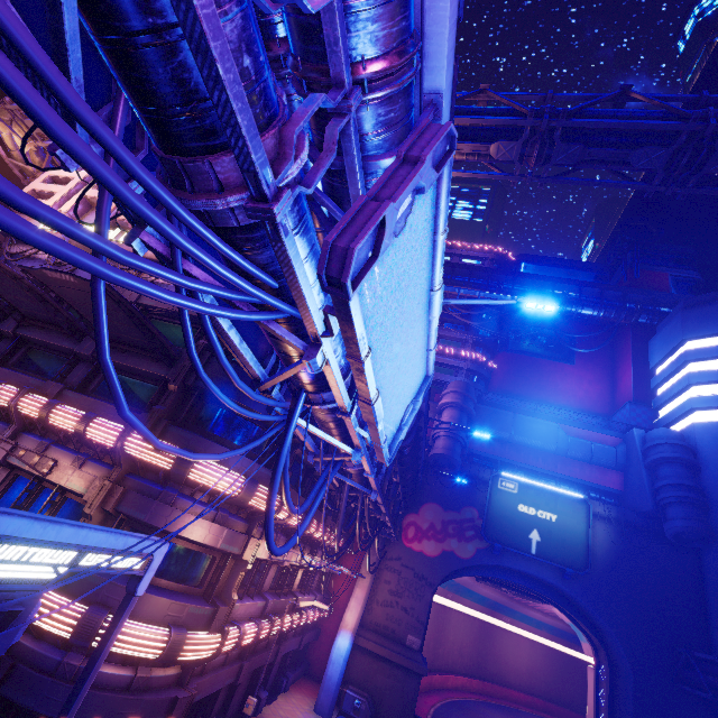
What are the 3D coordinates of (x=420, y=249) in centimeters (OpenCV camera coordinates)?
(101, -181, 594)

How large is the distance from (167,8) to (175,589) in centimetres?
1428

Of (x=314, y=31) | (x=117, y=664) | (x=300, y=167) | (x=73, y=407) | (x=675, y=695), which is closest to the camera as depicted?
(x=300, y=167)

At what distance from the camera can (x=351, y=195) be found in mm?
5668

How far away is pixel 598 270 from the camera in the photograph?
55.3 meters

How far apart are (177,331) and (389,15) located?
15.0m

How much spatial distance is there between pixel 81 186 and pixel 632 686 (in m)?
45.4

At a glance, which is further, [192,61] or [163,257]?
[163,257]

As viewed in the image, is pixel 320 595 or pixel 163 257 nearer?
pixel 163 257

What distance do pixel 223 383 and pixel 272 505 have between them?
24.9 ft

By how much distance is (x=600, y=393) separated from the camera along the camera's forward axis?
146ft

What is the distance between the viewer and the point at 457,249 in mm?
60406

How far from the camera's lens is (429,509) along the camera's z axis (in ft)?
99.6

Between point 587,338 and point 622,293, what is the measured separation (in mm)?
7104

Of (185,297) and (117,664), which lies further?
(117,664)

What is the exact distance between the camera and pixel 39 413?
1284 cm

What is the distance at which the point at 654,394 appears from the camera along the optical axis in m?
38.8

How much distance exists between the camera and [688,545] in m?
24.8

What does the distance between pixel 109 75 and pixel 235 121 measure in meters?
2.69

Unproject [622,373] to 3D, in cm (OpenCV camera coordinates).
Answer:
(3156, 168, 4306)

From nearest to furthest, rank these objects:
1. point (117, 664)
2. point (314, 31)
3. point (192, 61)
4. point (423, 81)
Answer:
point (192, 61) → point (314, 31) → point (423, 81) → point (117, 664)

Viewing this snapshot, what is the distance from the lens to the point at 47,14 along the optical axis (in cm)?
243

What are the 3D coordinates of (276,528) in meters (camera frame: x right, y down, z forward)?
(-3.83, 7.89, 16.67)
